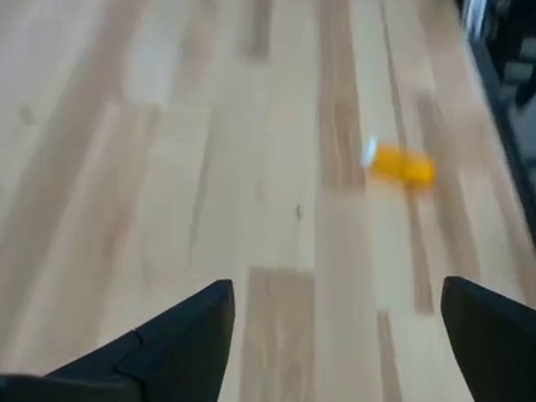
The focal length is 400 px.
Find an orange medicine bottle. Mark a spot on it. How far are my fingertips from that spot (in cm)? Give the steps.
Where the fingertips would meet: pixel (338, 297), depth ≈ 11.0 cm
Orange medicine bottle: pixel (403, 166), depth ≈ 33.7 cm
Forward = object depth - fingertip depth = 33.7 - 11.0 = 22.7 cm
Right of the fingertips ≈ 7.5 cm
Down from the fingertips ≈ -7.0 cm
Distance = √(forward² + right² + down²) = √(22.7² + 7.5² + (-7.0)²) = 24.9 cm
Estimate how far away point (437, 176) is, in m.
0.359
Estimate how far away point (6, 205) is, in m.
0.280
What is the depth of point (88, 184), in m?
0.300
